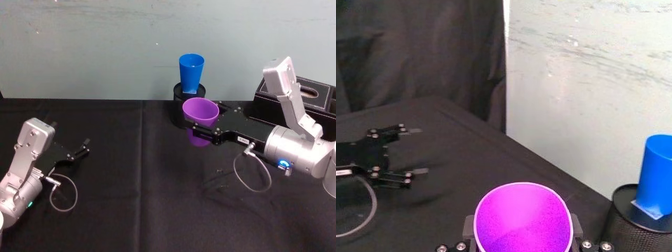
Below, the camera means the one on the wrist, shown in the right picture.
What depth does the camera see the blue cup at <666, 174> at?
roughly 295 mm
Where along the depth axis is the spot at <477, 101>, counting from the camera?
roughly 1019 mm
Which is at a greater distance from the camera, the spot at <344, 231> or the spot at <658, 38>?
the spot at <658, 38>
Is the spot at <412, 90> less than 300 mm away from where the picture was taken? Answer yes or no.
no
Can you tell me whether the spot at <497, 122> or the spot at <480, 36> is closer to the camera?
the spot at <480, 36>
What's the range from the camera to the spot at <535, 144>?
roughly 1041 mm
